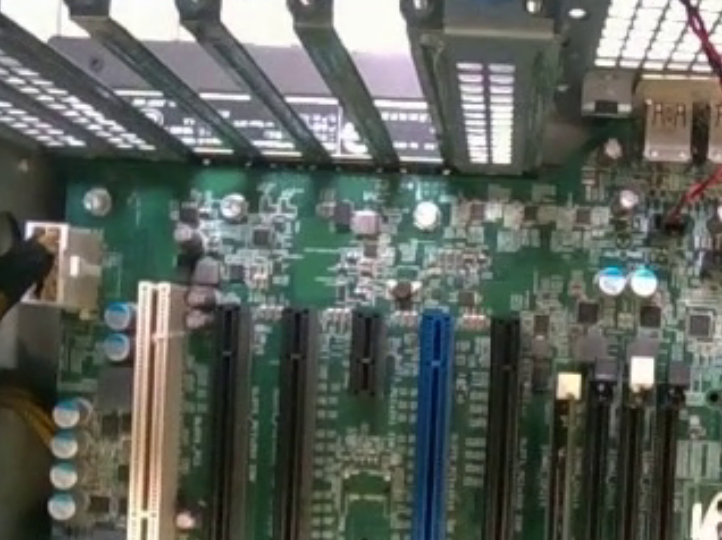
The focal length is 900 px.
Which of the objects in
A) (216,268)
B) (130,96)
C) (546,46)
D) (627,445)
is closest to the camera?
(546,46)

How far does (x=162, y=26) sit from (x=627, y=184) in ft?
0.472

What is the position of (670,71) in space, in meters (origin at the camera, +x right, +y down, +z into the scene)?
(0.080, -0.052, 0.231)

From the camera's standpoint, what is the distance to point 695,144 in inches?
10.11

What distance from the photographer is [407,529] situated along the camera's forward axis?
0.860ft

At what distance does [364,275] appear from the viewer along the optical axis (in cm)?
27.4

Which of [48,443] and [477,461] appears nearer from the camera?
[477,461]

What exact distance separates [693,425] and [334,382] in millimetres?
108

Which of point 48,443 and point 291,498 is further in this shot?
point 48,443

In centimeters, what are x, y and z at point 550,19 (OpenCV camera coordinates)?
(3.4, -4.5, 16.3)

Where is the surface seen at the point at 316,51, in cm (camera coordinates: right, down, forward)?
(-0.8, -4.2, 18.2)

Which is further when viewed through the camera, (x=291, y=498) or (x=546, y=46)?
(x=291, y=498)

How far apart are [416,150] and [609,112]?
0.054m

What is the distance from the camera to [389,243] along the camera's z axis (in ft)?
0.897

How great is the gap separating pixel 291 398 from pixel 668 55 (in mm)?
139

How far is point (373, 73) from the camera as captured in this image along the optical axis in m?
0.196

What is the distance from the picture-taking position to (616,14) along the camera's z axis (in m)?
0.201

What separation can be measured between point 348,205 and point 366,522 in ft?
0.314

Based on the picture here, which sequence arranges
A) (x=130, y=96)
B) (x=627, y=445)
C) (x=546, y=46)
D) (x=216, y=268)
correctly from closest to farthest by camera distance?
(x=546, y=46) → (x=130, y=96) → (x=627, y=445) → (x=216, y=268)

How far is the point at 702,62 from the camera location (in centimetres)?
22.2

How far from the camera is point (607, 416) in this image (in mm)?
248

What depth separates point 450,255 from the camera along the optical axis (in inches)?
10.64

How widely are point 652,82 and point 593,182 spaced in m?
0.040
